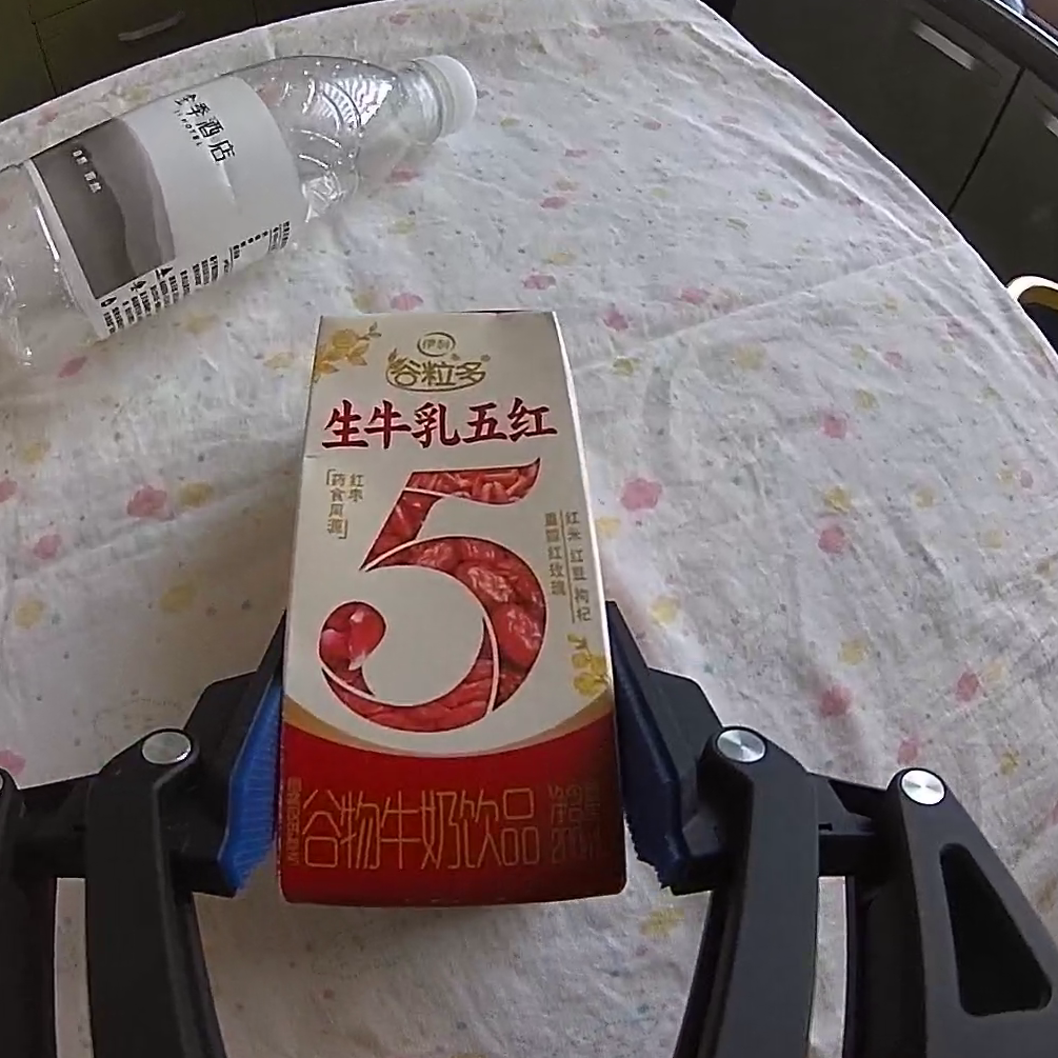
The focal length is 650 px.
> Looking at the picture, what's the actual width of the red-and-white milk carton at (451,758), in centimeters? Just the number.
4.9
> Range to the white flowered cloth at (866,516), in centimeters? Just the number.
15.1
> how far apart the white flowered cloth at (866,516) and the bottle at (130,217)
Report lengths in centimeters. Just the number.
21.1
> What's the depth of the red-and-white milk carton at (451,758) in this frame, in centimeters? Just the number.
8.6
